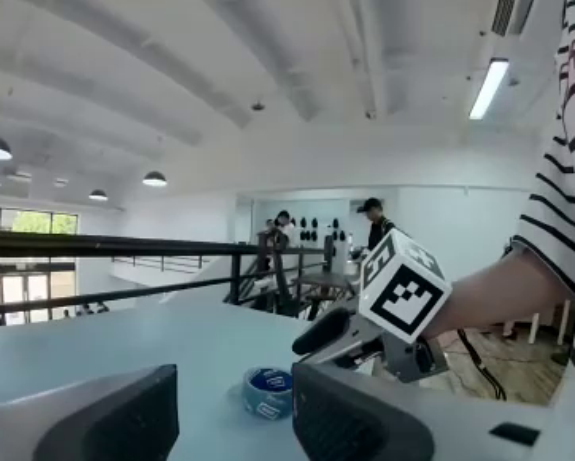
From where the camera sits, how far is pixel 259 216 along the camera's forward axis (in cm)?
583.6

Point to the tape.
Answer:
(272, 390)

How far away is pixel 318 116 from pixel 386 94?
1428 mm

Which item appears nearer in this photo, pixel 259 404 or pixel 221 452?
pixel 221 452

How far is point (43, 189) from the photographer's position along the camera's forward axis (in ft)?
13.281

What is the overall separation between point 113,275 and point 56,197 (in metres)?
3.319

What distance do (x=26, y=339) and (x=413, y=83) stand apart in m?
4.829

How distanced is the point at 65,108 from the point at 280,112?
4288 mm

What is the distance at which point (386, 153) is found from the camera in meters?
4.301

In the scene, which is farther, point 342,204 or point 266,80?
point 342,204

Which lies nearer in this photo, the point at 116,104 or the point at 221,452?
the point at 221,452

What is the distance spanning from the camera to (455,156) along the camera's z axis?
3878 mm

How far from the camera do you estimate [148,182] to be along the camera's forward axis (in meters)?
4.571

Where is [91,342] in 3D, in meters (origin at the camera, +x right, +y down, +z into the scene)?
(-0.470, 0.273, 0.426)

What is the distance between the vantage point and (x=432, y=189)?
4.027m

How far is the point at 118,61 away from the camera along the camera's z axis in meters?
2.714

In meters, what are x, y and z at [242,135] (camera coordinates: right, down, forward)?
(-0.994, -2.208, 5.332)

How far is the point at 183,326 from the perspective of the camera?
67.0cm
